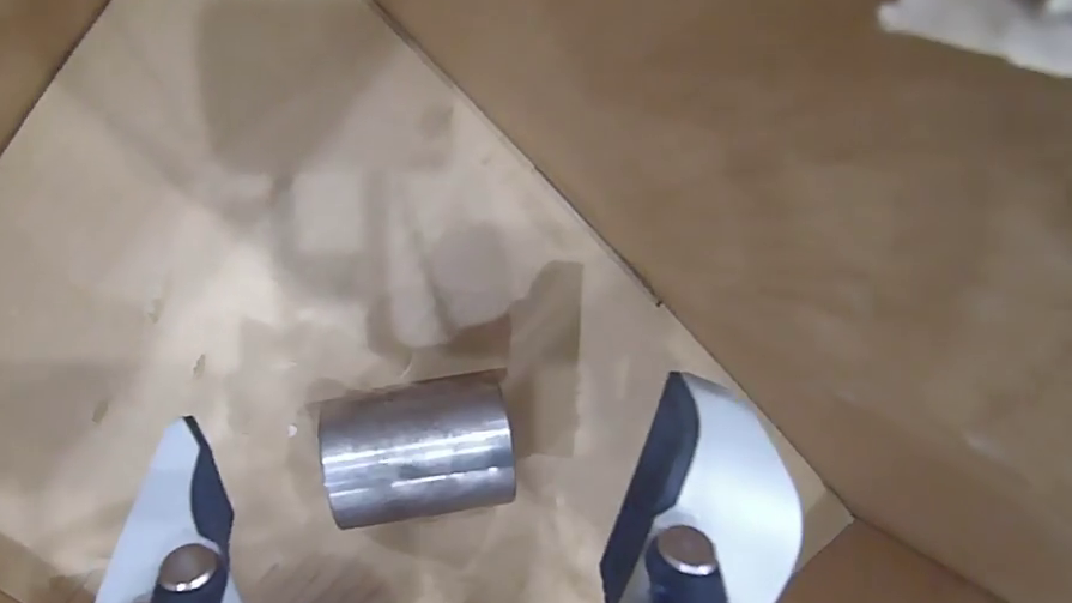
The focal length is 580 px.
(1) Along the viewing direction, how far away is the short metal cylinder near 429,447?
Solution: About 15.8 cm.
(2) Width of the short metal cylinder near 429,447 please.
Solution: Just about 5.2 cm.
